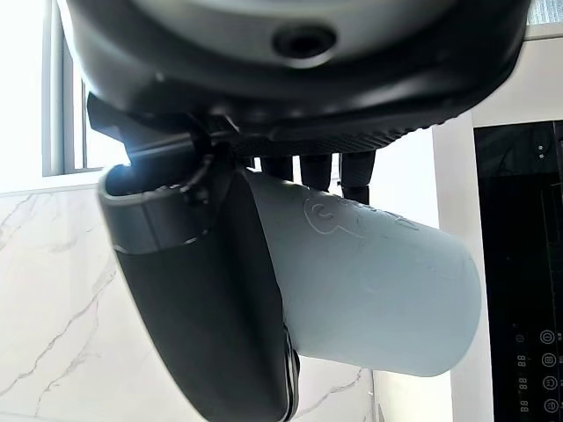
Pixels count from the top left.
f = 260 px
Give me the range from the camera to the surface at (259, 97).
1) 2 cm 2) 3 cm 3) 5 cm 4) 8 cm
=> 3
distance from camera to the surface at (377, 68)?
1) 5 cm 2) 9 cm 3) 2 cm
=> 1
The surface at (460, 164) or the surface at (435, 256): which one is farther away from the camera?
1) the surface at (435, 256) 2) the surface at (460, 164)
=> 2
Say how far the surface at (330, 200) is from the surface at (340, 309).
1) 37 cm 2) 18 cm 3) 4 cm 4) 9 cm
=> 3
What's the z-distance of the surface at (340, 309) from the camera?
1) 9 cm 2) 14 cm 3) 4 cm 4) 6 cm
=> 1
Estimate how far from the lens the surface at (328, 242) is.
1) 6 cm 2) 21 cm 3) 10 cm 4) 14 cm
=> 3
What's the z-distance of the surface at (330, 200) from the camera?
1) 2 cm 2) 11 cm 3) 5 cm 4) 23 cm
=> 2
